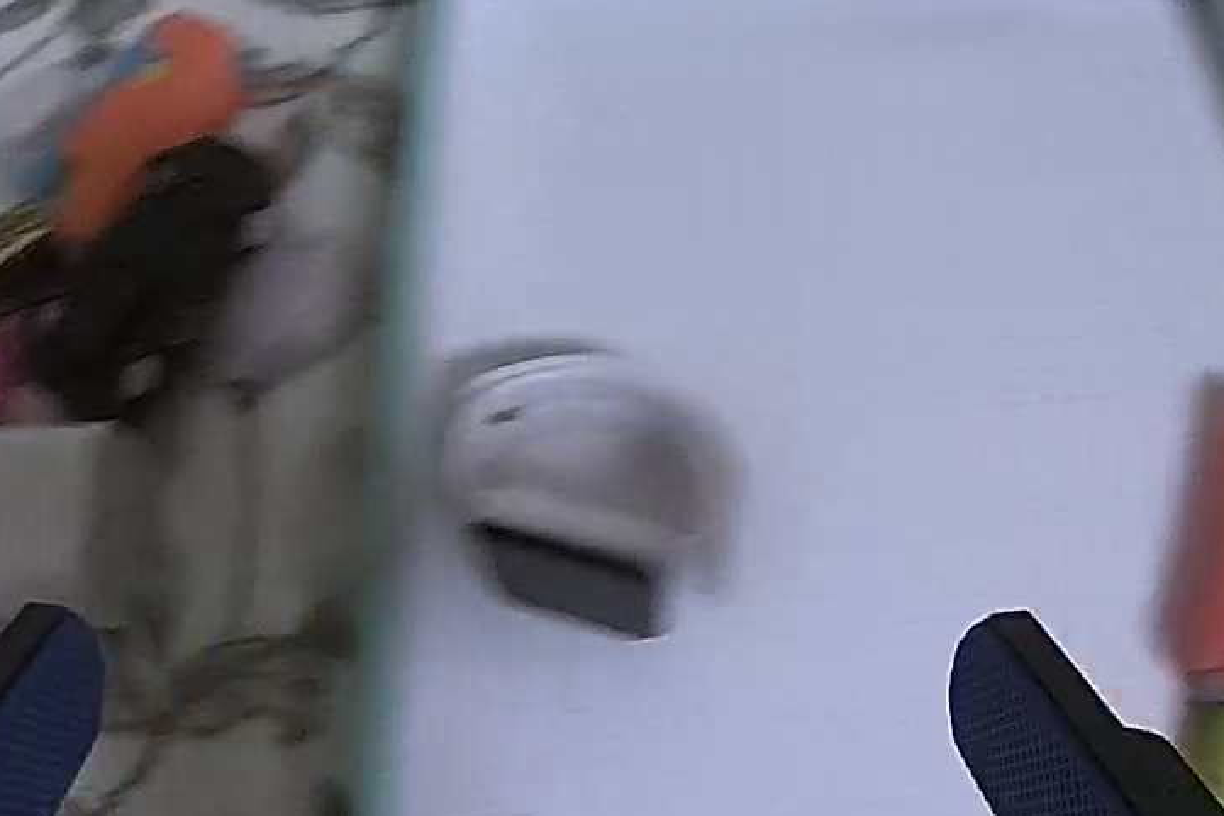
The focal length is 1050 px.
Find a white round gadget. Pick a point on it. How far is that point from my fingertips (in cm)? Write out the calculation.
Where the fingertips would meet: pixel (526, 598), depth ≈ 12.9 cm
White round gadget: pixel (585, 457), depth ≈ 21.3 cm
Ahead = object depth − fingertip depth = 21.3 − 12.9 = 8.4 cm
Right of the fingertips ≈ 1.3 cm
Down from the fingertips ≈ -0.6 cm
Straight-line distance = √(ahead² + right² + down²) = √(8.4² + 1.3² + (-0.6)²) = 8.5 cm
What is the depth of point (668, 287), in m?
0.235
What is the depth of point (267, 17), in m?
0.291
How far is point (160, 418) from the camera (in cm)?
23.5
